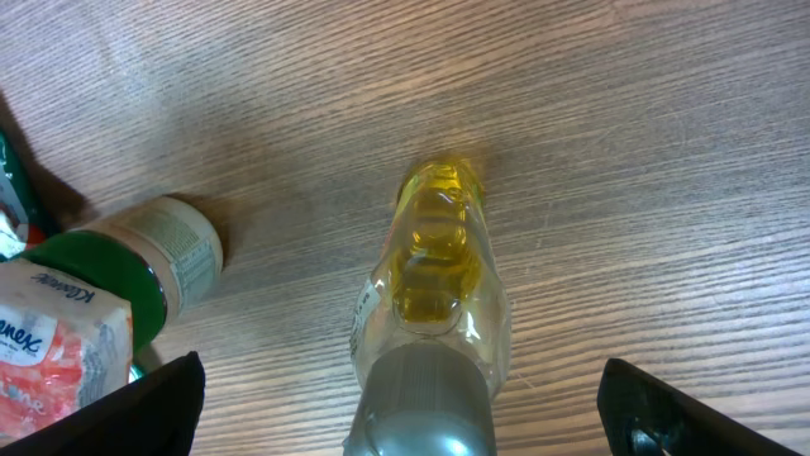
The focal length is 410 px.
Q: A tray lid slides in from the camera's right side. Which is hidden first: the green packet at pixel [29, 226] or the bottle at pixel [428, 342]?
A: the bottle
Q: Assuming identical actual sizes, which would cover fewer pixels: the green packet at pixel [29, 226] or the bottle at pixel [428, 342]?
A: the green packet
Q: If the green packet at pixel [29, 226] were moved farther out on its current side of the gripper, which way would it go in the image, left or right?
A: left
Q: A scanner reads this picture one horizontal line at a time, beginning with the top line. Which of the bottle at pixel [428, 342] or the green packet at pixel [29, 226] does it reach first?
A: the green packet
